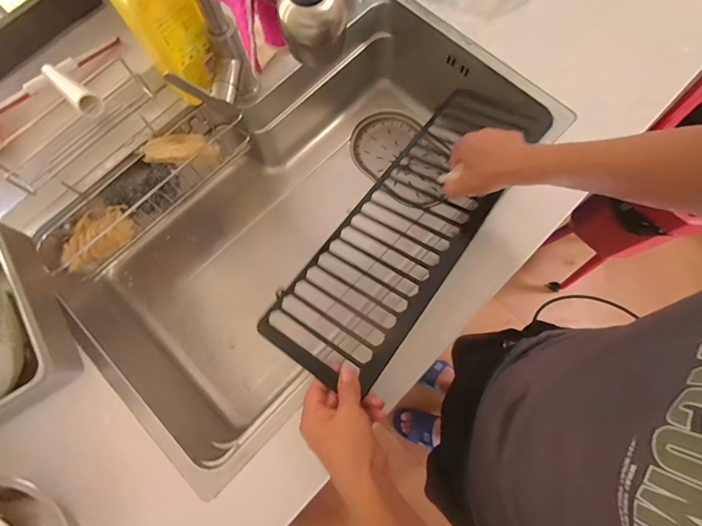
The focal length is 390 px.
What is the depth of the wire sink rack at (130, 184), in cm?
64.8
